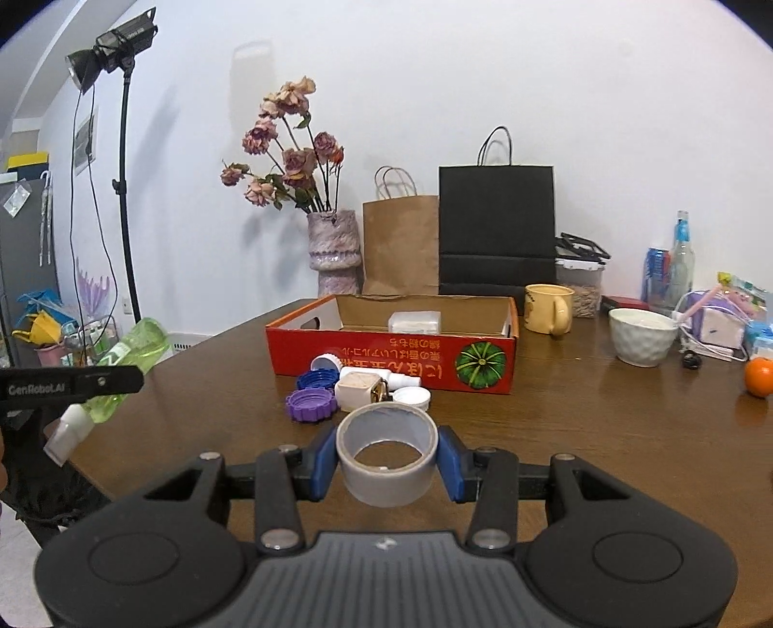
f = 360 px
- Scanning the picture left to right like English text, which would you reach first, the yellow mug or the tape roll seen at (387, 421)?
= the tape roll
- Is this statement true or false: the tape roll is not to the right of the yellow mug?
= true
- In a left-to-right scan of the image, is the white bowl seen at (642, 336) met after or before the midpoint?
= after
- Would a person facing the camera need to reach to their right to get the white bowl seen at (642, 336)?
= no
